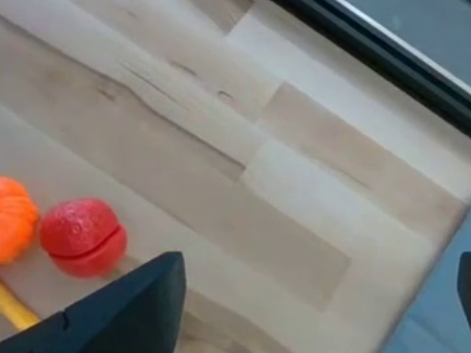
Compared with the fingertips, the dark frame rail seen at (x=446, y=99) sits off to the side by 108 millimetres to the right.
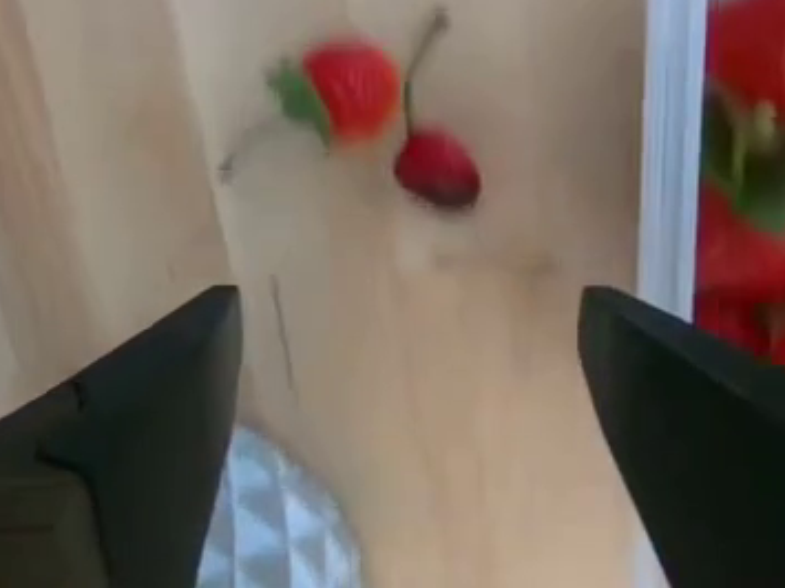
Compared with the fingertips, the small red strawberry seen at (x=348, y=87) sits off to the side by 14 millimetres to the left.
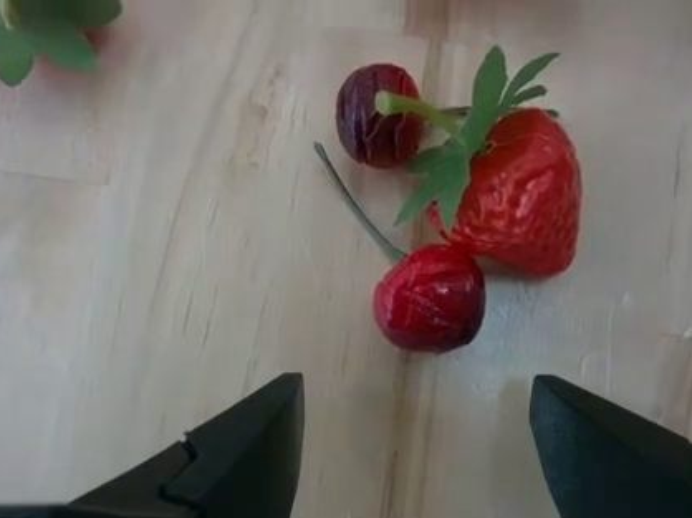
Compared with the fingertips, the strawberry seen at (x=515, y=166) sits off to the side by 17 millimetres to the right.
